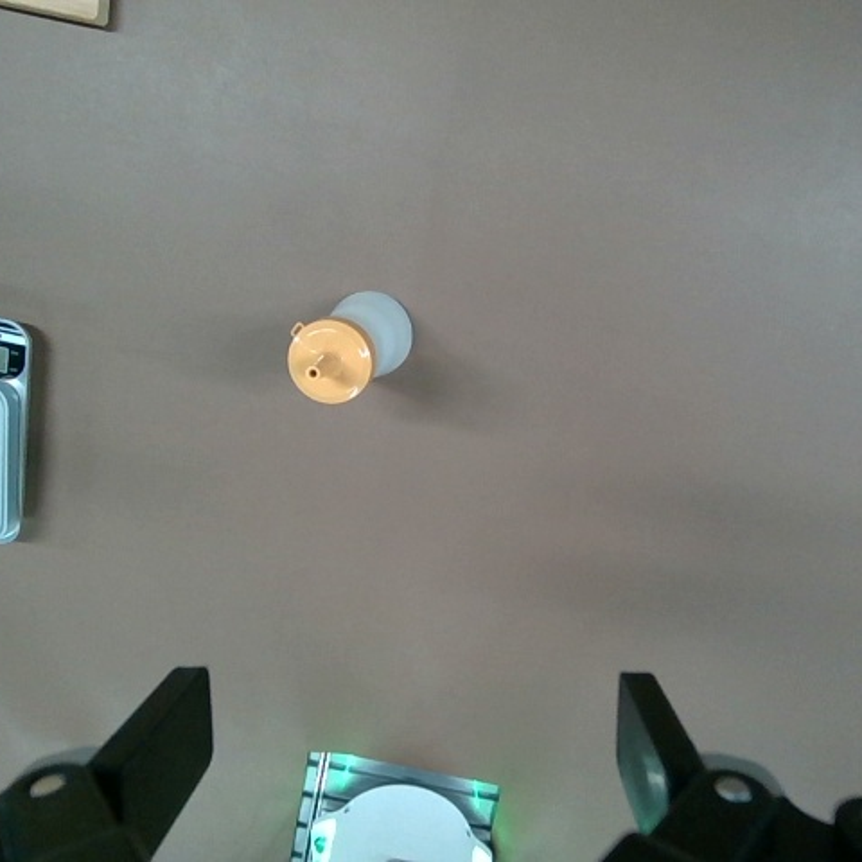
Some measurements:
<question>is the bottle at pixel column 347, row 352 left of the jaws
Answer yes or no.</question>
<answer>Yes</answer>
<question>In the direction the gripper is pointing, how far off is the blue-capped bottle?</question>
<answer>No blue-capped bottle in view, so I can't say.</answer>
